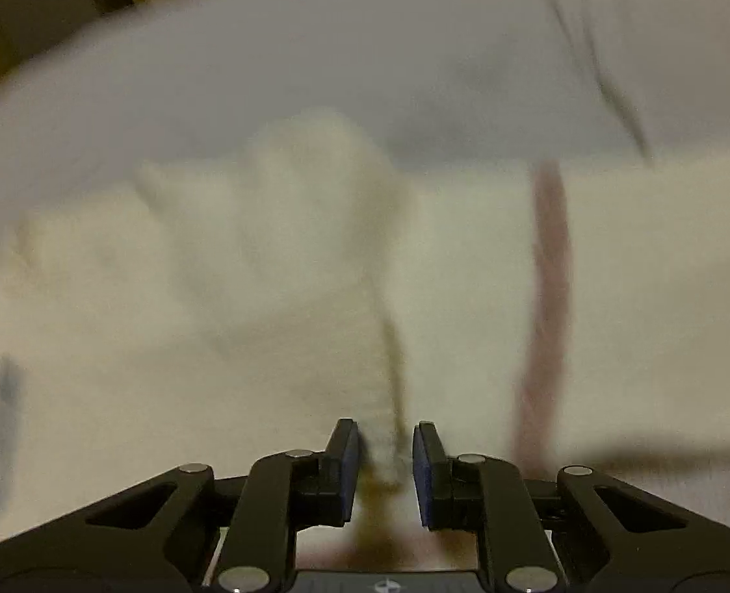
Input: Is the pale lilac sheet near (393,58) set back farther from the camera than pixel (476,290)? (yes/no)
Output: Yes.
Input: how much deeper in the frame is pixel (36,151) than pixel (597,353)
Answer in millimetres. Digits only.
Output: 334
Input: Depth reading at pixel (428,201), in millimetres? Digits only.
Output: 221
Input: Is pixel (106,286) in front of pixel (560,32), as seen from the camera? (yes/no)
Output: Yes.
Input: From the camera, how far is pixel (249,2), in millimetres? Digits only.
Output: 589
